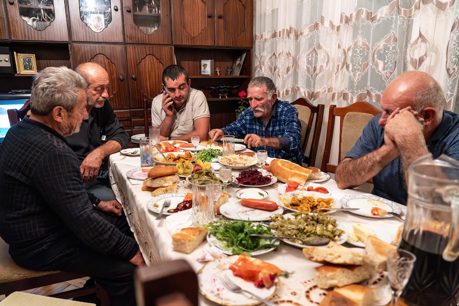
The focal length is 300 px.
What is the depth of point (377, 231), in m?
1.062
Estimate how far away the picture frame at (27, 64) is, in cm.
352.0
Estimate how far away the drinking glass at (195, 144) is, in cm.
248.2
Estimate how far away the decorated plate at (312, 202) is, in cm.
134.4
